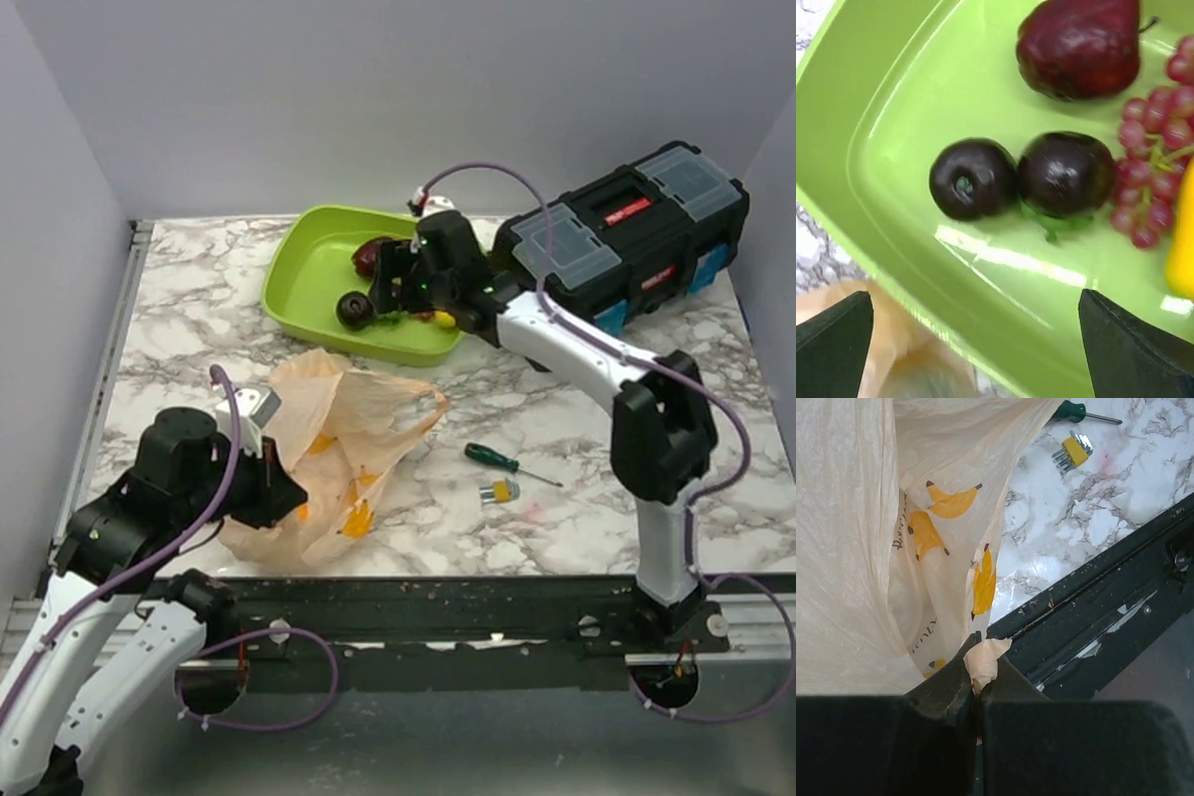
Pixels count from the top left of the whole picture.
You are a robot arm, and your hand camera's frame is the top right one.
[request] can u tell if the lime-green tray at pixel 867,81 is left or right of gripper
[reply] left
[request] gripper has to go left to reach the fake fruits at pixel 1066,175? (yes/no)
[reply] No
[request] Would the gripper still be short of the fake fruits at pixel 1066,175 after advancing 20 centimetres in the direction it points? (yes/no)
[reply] No
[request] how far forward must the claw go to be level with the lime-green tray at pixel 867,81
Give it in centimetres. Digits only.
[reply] 24
